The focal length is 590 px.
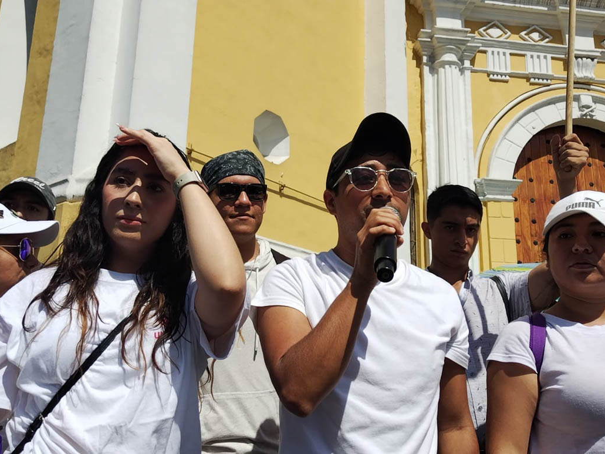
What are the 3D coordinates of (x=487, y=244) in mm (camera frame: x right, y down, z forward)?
(2343, 222, 7463)

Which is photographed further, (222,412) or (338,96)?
(338,96)

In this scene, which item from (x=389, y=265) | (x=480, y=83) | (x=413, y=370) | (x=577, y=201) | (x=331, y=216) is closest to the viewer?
(x=389, y=265)

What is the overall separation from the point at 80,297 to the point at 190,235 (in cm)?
38

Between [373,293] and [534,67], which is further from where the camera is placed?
[534,67]

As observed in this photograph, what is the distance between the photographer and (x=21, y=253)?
2.24m

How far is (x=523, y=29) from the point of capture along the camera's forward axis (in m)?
8.30

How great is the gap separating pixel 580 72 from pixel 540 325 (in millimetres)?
7397

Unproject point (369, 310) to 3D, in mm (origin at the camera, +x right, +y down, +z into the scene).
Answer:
(195, 241, 1715)

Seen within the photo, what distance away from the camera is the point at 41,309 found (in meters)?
1.68

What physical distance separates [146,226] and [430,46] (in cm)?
702

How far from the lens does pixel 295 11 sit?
6498 mm

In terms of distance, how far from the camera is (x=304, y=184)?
634 cm

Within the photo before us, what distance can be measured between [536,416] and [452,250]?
1.08 m

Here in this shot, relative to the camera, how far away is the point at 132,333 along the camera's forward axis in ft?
5.44

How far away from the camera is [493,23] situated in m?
8.19

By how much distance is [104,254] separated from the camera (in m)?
1.87

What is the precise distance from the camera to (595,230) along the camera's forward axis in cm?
202

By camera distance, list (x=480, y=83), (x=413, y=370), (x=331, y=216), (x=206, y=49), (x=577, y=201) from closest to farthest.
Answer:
(x=413, y=370) → (x=577, y=201) → (x=206, y=49) → (x=331, y=216) → (x=480, y=83)

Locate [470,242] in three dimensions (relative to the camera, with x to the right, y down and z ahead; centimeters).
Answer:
(81, 8, 286)

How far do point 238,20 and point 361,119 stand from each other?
1.91 m

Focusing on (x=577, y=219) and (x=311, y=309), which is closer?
(x=311, y=309)

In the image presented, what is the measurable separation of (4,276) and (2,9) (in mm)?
5367
